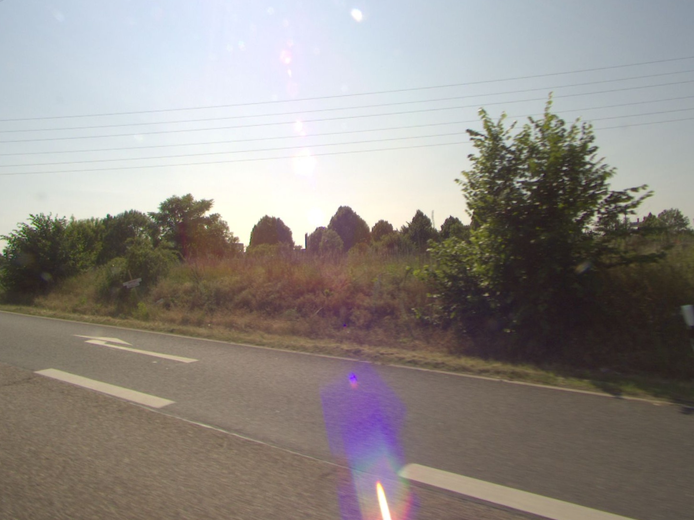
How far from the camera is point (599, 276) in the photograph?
9.18 m

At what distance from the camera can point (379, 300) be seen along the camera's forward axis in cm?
1170

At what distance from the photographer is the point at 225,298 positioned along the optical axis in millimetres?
14778

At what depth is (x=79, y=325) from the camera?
1183cm

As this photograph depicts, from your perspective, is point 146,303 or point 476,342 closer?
point 476,342

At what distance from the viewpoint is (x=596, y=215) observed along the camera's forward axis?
9951 millimetres

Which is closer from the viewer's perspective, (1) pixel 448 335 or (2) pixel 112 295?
(1) pixel 448 335

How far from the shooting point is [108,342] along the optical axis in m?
9.32

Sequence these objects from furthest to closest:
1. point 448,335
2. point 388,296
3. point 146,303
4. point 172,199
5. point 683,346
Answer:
point 172,199 → point 146,303 → point 388,296 → point 448,335 → point 683,346

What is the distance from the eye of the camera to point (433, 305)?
9.57 metres

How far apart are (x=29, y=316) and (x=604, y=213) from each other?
15982 millimetres

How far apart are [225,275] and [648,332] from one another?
12.9m

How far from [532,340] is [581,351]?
89cm

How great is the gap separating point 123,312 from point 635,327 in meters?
15.1

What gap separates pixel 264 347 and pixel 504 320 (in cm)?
468

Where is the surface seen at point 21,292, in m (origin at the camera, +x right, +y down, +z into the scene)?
(-15.63, 1.50, 21.73)

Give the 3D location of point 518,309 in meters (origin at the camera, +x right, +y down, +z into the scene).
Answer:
(3.26, 0.90, 9.01)

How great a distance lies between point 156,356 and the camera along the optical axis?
25.7ft

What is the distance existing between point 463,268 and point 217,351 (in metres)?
4.96

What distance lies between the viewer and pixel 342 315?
11.6 metres

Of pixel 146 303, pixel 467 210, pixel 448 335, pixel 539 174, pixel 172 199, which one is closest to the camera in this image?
pixel 539 174

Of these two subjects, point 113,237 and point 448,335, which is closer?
point 448,335

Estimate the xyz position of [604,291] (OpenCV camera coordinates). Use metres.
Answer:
(4.41, 0.52, 8.18)
